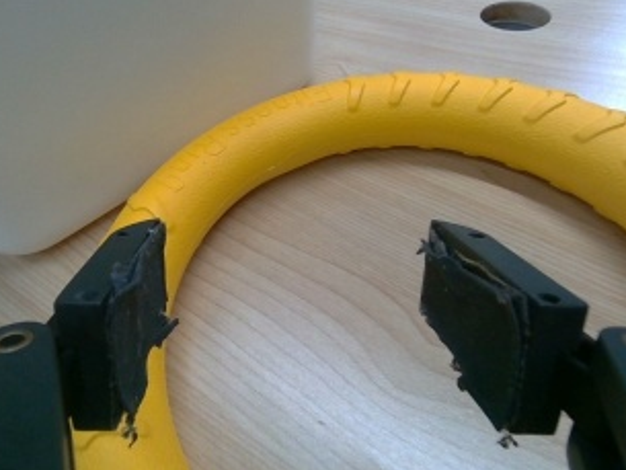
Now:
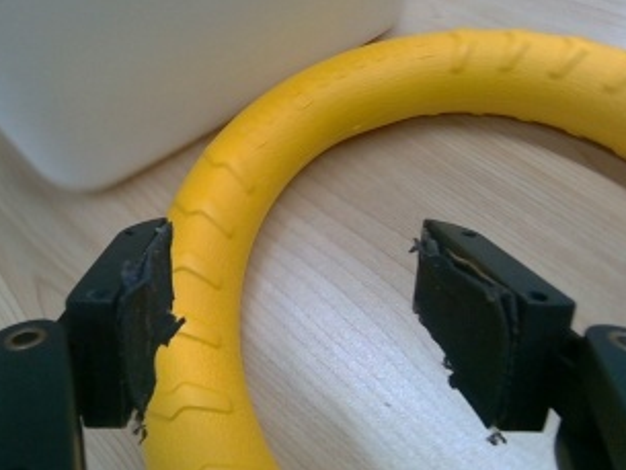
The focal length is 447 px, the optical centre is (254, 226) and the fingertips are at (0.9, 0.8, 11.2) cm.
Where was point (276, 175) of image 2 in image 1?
[196, 216]
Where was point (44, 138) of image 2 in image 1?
out of view
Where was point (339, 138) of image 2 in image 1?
[260, 181]
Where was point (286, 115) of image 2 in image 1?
[202, 162]
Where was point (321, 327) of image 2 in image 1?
[252, 355]
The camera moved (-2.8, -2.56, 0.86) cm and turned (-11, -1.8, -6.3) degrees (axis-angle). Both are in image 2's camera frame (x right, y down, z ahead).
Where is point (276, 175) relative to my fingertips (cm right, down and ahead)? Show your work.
Match in image 1: (196, 216)
Lens distortion: small
With the camera's turn undone = (196, 216) rotated by (11, 1.8, 6.3) degrees = (215, 123)
Shift in x = 215 − 276 = -61 px
Pixels from centre = 215 − 254 = -39 px
Depth = (focal length × move right − pixels from centre × move ahead) ÷ shift = (447 × (-2.8) − (-39) × 0.86) ÷ (-61) = (-1251.6 − (-33.54)) ÷ (-61) = -1218.06 ÷ (-61) = 20.0 cm
Right of the camera = (x − centre x) × depth ÷ focal length = (276 − 254) × 20.0 ÷ 447 = 1.0 cm
Down from the camera = (y − centre y) × depth ÷ focal length = (175 − 226) × 20.0 ÷ 447 = -2.3 cm
Offset = (right, down, depth) − fingertips = (1.0, -2.3, 20.0) − (0.9, 0.8, 11.2) = (0.1, -3.1, 8.8) cm
Would closing now pinch that exact spot? no
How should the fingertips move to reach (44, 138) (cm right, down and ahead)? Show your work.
Match in image 1: out of view, so can't triangulate
Depth ≈ 19.1 cm
Right of the camera = (x − centre x) × depth ÷ focal length = (44 − 254) × 19.1 ÷ 447 = -9.0 cm
Down from the camera = (y − centre y) × depth ÷ focal length = (138 − 226) × 19.1 ÷ 447 = -3.8 cm
Offset = (right, down, depth) − fingertips = (-9.0, -3.8, 19.1) − (0.9, 0.8, 11.2) = (-9.9, -4.6, 7.9) cm
Would closing now pinch that exact spot? no
